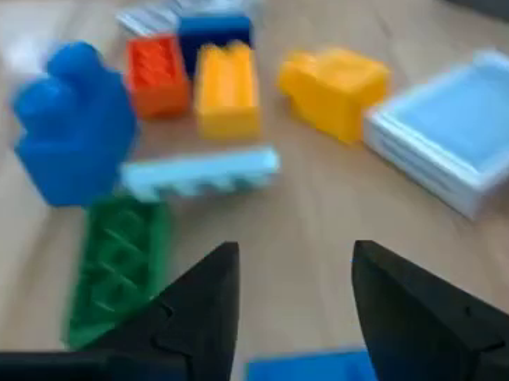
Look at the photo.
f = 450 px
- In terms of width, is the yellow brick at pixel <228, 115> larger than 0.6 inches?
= yes
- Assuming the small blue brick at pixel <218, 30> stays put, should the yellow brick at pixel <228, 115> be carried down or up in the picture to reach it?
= up
